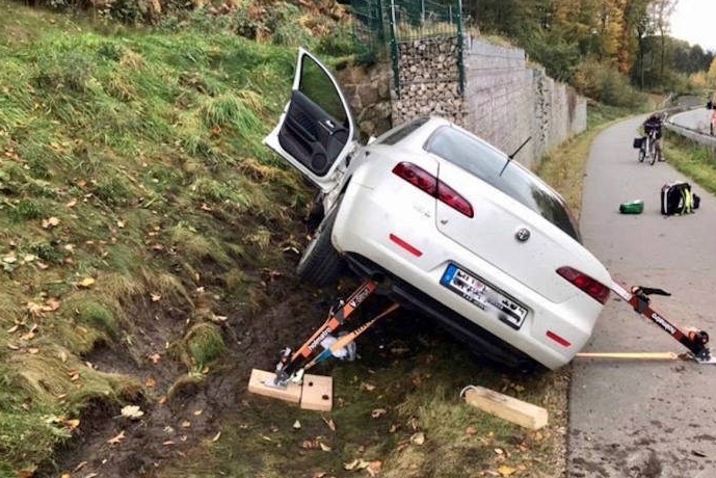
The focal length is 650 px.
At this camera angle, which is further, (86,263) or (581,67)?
(581,67)

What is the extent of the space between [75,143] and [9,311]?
289 cm

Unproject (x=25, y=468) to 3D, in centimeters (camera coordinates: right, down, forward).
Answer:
(-174, 120, 337)

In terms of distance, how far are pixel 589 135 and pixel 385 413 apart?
39.0 metres

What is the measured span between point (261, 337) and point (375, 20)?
268 inches

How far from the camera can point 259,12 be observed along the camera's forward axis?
47.9 feet

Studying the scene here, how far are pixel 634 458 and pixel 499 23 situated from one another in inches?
1429

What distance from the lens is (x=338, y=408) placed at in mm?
4632

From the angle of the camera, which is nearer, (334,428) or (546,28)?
(334,428)

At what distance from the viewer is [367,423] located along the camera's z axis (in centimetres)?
446

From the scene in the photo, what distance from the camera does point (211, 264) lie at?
6.14 meters

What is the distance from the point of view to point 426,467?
12.3ft

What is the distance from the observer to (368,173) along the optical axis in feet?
14.6

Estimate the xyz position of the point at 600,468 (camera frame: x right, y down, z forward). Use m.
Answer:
(1.41, 1.33, 3.77)

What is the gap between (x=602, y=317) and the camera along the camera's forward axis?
6.24 meters

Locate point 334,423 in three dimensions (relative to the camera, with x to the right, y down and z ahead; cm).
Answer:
(-16, 127, 446)

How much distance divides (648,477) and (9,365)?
3.80m

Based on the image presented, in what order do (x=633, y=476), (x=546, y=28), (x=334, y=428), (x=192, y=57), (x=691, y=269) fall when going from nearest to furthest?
(x=633, y=476) → (x=334, y=428) → (x=691, y=269) → (x=192, y=57) → (x=546, y=28)

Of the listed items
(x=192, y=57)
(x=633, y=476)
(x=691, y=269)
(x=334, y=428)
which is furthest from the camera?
(x=192, y=57)

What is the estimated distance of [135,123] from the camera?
761cm

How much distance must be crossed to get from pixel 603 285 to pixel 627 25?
85522mm

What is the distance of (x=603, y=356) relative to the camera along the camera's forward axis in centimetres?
530

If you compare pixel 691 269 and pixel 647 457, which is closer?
pixel 647 457
